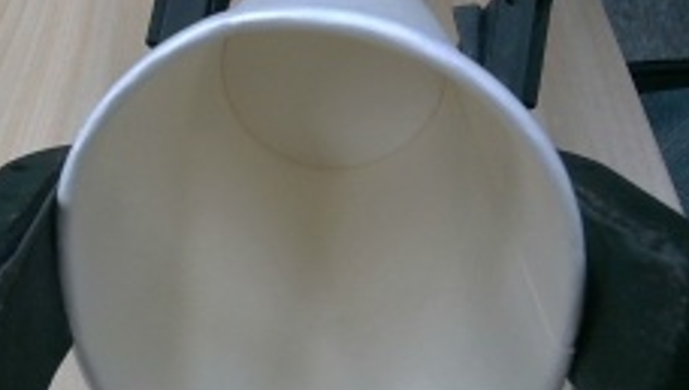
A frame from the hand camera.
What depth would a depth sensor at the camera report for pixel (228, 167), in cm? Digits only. 13.2
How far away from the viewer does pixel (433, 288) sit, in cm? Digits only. 10.5
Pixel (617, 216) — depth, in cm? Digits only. 7.7
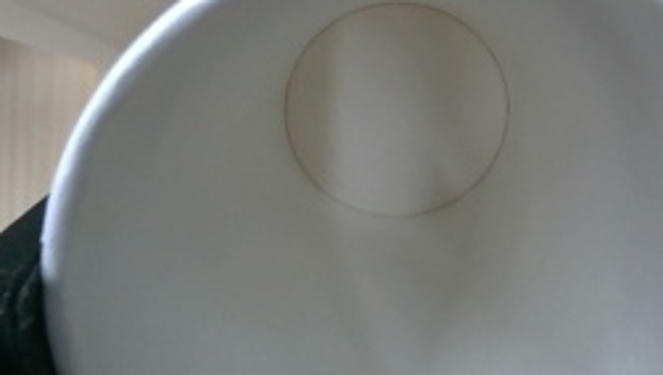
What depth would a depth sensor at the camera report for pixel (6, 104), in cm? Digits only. 27.0
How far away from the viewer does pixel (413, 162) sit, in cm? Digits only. 14.3
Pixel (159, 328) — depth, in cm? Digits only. 7.9
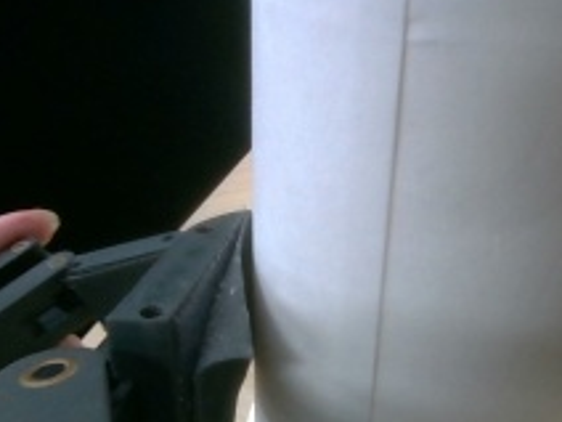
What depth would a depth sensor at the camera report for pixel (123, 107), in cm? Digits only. 132.6
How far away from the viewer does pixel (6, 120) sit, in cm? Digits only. 124.3
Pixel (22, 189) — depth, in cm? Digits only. 127.0
